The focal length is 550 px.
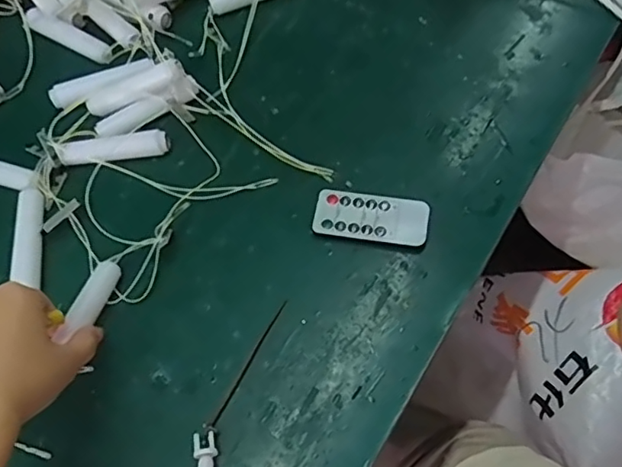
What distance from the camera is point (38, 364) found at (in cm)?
30.0

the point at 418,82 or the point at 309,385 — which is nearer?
the point at 309,385

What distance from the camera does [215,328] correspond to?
1.283 ft

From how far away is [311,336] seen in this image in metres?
0.38

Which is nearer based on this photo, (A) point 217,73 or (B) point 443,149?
(B) point 443,149

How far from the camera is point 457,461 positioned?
0.56m

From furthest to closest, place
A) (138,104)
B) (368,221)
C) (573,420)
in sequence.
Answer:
1. (573,420)
2. (138,104)
3. (368,221)

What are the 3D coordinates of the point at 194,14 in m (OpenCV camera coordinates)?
(-0.108, -0.202, 0.542)

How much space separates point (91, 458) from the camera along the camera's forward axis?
0.36 meters

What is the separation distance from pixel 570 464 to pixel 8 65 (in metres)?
0.71

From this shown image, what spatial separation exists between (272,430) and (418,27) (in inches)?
14.59

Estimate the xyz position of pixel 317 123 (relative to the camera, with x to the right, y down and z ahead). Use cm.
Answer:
(0.6, -9.0, 47.0)

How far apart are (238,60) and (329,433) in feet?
1.08

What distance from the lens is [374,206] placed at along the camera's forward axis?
420 mm

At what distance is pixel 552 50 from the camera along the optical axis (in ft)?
1.61

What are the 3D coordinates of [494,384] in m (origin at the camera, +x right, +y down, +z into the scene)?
(0.276, 0.229, 0.808)

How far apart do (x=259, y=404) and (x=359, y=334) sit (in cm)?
8.3

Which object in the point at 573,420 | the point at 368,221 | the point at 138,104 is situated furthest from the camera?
the point at 573,420

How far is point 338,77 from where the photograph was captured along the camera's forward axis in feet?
1.63

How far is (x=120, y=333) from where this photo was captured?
0.40m

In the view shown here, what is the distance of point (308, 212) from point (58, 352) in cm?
19.9

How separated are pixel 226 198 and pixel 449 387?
1.708 feet

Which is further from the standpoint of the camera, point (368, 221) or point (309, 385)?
point (368, 221)
